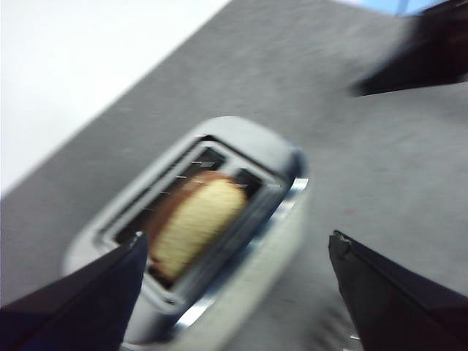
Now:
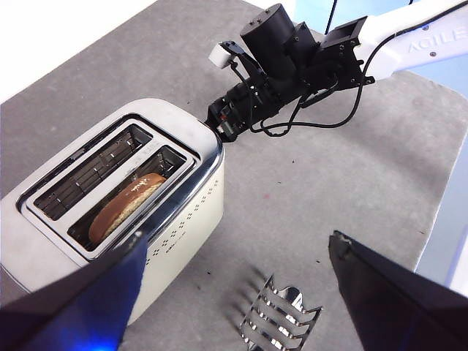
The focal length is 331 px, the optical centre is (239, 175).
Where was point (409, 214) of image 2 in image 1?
out of view
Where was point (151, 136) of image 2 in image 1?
[227, 158]
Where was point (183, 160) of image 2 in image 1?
[264, 184]
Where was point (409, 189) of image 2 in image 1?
out of view
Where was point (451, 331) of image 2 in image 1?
on the gripper
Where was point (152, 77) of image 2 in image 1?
[218, 88]
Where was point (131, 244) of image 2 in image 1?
on the gripper
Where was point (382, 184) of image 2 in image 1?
out of view
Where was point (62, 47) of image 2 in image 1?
[131, 67]
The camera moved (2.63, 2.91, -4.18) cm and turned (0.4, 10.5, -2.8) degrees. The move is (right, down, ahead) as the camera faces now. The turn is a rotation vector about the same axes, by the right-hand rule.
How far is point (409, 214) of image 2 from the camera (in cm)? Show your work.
In image 1: out of view, so can't triangulate
Estimated depth ≈ 55.8 cm
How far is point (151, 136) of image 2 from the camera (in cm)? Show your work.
In image 1: (227, 158)
Lens distortion: small
With the camera's turn undone = (227, 158) rotated by (-0.4, -10.5, 2.8) degrees = (166, 158)
Parallax in y = 158 − 136 = 22 px
Pixels from centre = 158 − 175 = -17 px
Depth = (focal length × move down − pixels from centre × move ahead) / parallax = (331 × 2.91 − (-17) × (-4.18)) / 22 = (963.21 − 71.06) / 22 = 892.15 / 22 = 40.6 cm
